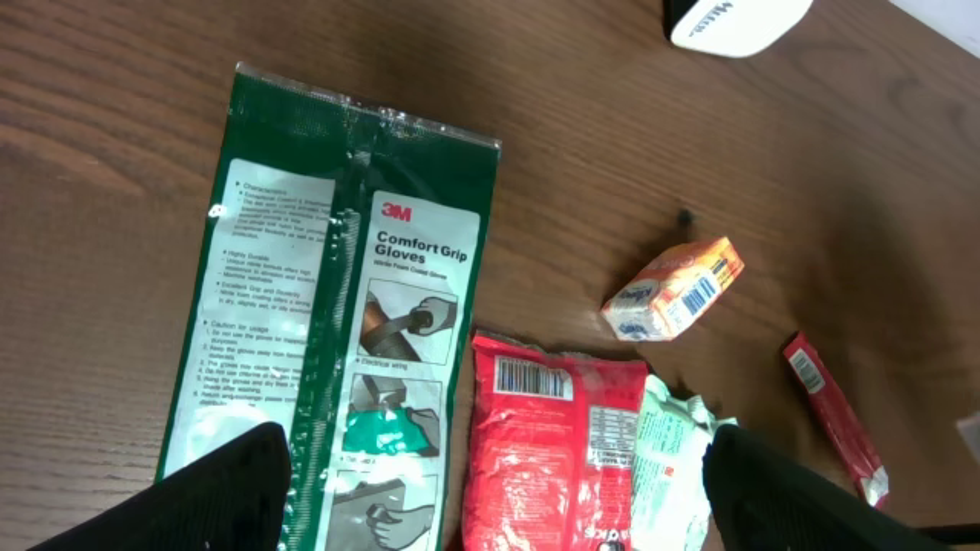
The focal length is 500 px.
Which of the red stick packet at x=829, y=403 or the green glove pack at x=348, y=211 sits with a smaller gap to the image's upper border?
The green glove pack.
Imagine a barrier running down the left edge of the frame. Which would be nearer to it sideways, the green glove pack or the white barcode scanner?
The green glove pack.
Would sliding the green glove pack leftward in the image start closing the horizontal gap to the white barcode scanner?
No.
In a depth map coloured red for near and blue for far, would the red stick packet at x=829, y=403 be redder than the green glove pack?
No.
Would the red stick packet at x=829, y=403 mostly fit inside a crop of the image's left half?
No.
